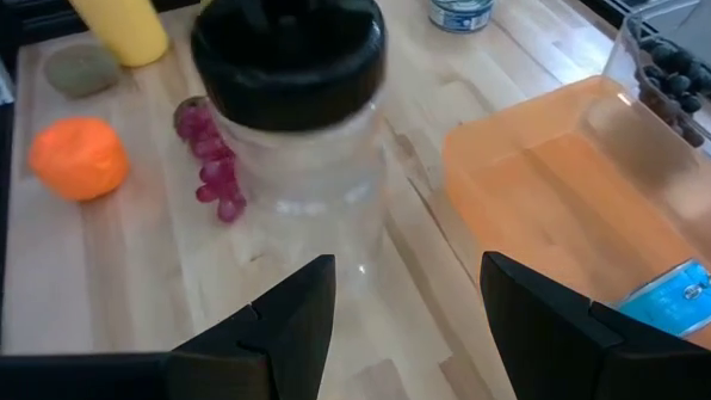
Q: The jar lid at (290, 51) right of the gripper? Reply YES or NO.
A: NO
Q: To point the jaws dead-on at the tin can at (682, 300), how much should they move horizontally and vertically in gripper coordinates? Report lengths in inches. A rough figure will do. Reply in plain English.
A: To line the gripper up with the tin can at (682, 300) in its own frame, it should move 7 inches right and 3 inches down.
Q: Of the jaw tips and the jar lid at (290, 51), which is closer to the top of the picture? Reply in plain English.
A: The jar lid at (290, 51) is closer to the top edge than the jaw tips.
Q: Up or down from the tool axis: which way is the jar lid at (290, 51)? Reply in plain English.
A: To aim directly at the jar lid at (290, 51), the end effector must shift, in its own frame, up.
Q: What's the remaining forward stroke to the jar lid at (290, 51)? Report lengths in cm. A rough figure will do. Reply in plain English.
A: In the pointing direction, the distance still to close between the jaws and the jar lid at (290, 51) is 3 centimeters.
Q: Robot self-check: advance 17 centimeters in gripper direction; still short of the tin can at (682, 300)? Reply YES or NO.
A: NO
